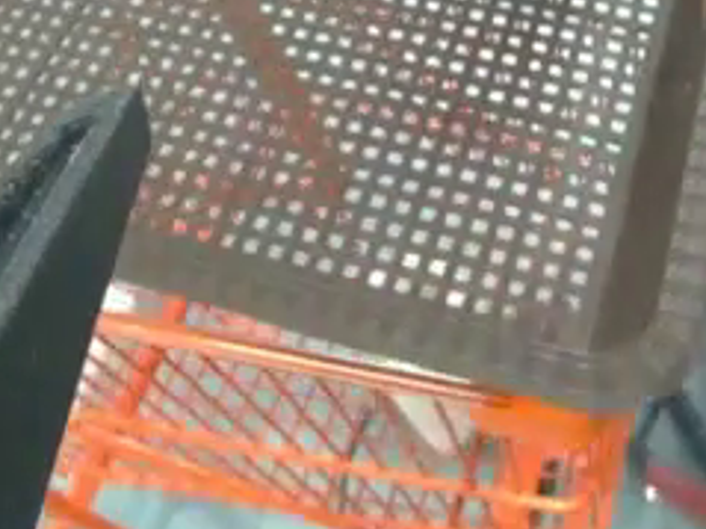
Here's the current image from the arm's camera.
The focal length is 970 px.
Query: Estimate the camera's range to the spot at pixel (420, 63).
Result: 433mm
Query: So how far away from us is the spot at pixel (491, 125) in this picture?
Result: 413mm
Query: What's the length of the vector from the spot at pixel (267, 104) to the spot at pixel (217, 110)?
Result: 23mm
Query: The spot at pixel (601, 125) — depth?
Result: 404mm
Query: distance camera the spot at pixel (246, 164)
Result: 421mm
Query: Quick one: depth of the spot at pixel (267, 104)?
Result: 434mm
Query: The spot at pixel (205, 125) closer than 830mm to the lens? (yes/no)
Result: Yes
Query: Depth of the spot at pixel (217, 110) from the viewer?
Result: 436mm
